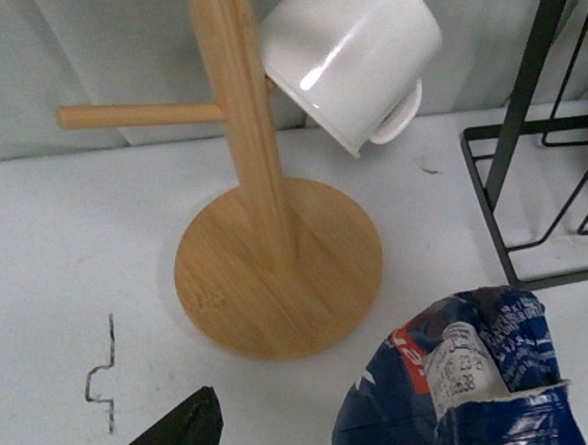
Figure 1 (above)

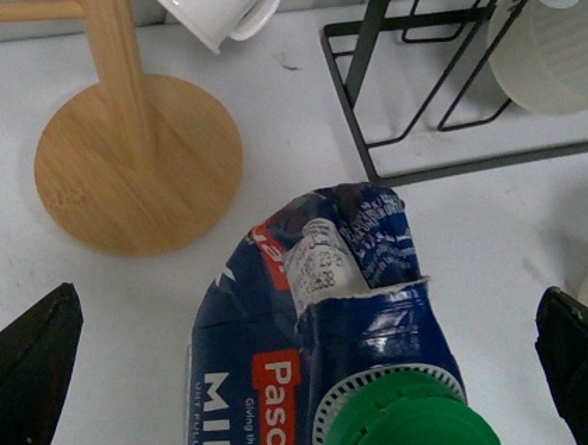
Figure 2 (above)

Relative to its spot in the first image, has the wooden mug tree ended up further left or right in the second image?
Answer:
left
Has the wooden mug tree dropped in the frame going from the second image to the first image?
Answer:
yes
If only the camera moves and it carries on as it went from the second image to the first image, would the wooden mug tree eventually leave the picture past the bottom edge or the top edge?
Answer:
the bottom edge
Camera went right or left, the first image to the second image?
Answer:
right
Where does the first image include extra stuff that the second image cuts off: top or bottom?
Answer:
top
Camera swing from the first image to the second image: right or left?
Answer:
right
